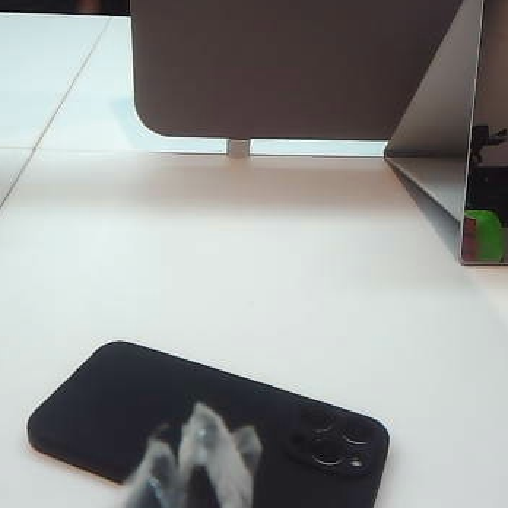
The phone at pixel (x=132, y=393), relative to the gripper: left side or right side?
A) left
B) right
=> A
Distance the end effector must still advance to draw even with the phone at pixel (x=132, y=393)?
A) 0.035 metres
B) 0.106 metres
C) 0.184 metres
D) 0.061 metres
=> C
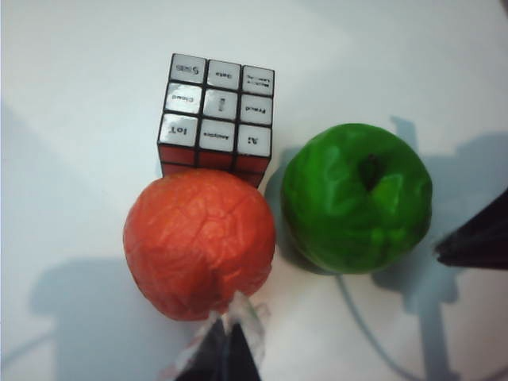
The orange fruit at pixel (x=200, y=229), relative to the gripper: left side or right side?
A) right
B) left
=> B
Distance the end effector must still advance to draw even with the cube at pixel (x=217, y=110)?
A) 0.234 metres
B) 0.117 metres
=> B
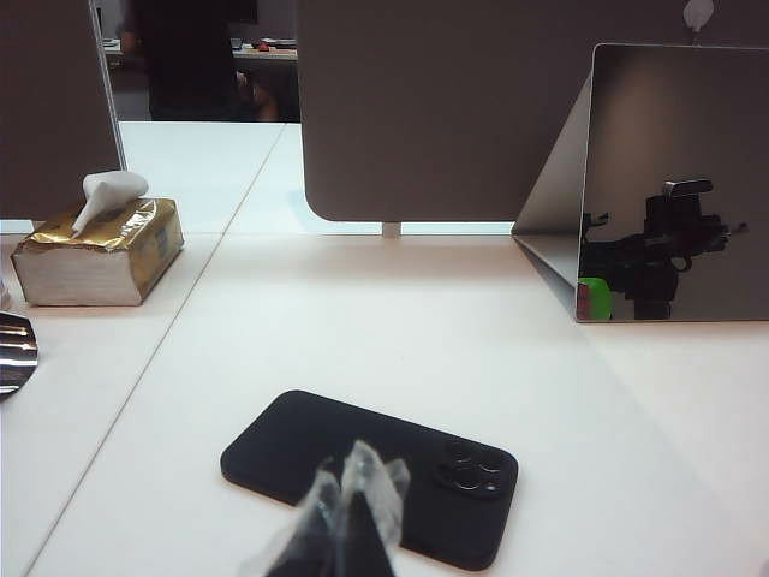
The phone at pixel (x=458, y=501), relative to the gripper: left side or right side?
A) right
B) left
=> A
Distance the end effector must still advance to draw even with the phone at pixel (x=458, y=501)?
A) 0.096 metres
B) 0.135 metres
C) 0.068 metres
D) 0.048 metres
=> B
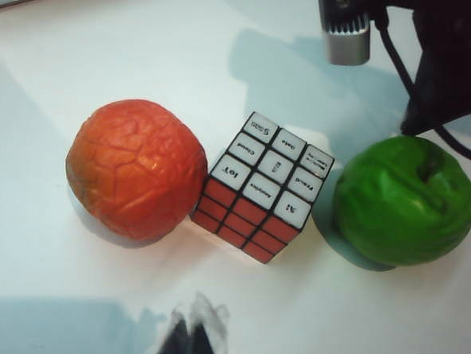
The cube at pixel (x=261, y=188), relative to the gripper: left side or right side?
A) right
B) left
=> A
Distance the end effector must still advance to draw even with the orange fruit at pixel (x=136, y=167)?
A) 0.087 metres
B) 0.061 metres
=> A
